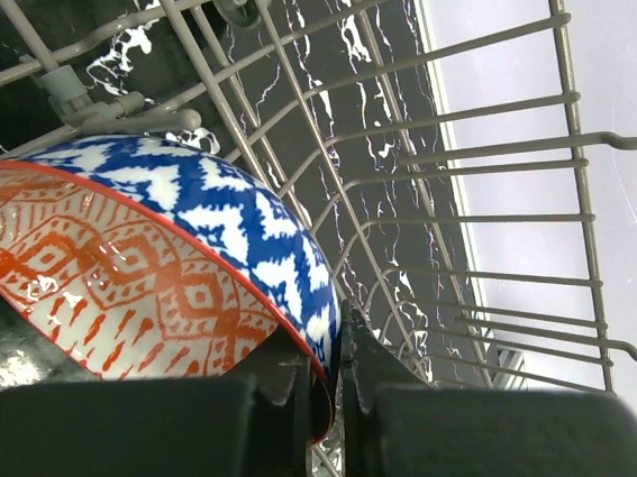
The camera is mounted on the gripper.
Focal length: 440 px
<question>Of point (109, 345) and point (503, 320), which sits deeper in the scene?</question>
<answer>point (503, 320)</answer>
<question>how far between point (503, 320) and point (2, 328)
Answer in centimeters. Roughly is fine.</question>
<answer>roughly 56 centimeters</answer>
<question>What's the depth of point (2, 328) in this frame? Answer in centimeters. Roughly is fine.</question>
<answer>roughly 17 centimeters</answer>
